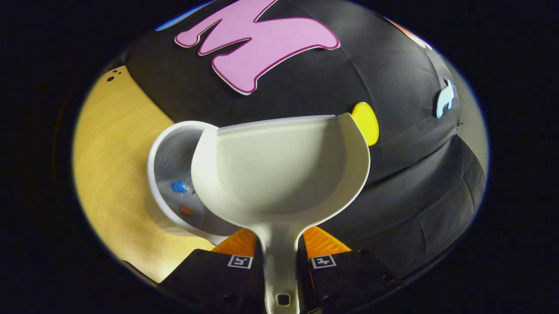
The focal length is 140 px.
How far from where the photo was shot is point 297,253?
80mm

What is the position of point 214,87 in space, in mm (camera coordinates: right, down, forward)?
(-173, -220, 290)

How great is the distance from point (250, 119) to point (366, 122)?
0.332 meters

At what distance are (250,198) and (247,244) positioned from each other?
6.9 centimetres

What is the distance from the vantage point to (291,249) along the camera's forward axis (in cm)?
8.4

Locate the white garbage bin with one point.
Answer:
(159, 174)

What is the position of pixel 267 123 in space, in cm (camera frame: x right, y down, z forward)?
(-1.6, -5.5, 17.4)

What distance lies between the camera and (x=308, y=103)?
32.5 cm

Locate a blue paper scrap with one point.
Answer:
(179, 187)

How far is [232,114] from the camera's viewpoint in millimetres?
356

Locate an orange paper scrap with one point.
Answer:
(186, 211)

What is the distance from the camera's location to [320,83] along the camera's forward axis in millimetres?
284

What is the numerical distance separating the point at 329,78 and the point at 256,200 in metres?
0.336

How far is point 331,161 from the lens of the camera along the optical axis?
0.502 feet

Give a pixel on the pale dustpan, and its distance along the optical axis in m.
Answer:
(279, 165), 0.159 m

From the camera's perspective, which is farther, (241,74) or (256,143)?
(241,74)

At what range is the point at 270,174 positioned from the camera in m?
0.158

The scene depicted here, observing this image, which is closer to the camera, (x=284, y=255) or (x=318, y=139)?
(x=284, y=255)

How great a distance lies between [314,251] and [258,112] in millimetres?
359

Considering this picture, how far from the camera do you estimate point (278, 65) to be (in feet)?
0.826

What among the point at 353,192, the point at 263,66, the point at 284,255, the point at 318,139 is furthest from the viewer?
the point at 263,66
